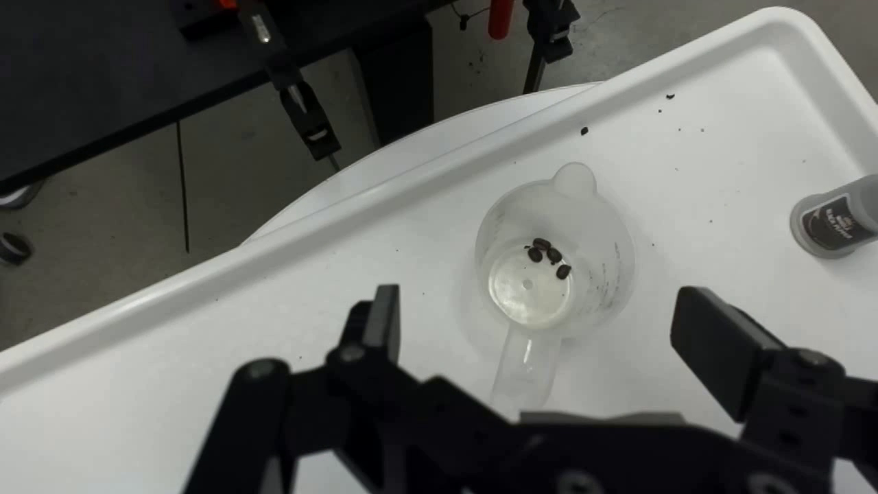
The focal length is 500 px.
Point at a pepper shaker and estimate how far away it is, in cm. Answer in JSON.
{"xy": [833, 222], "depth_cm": 31.3}
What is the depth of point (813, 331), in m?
0.338
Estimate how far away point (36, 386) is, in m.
0.346
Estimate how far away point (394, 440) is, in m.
0.096
